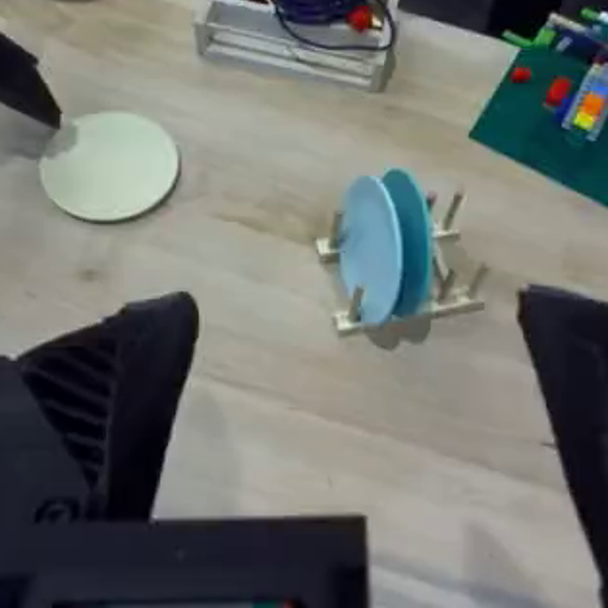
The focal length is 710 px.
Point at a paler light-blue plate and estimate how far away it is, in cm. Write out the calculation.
Position in the image: (369, 263)
Opposite edges: (371, 176), (371, 323)
Size in the image = 323 − 176 = 147 px
True size ≈ 10.9 cm
Depth = focal length × true size / size in the image = 710 × 10.9 / 147 = 52.6 cm
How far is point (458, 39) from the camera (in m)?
0.753
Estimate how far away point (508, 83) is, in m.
0.724
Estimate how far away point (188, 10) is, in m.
0.725
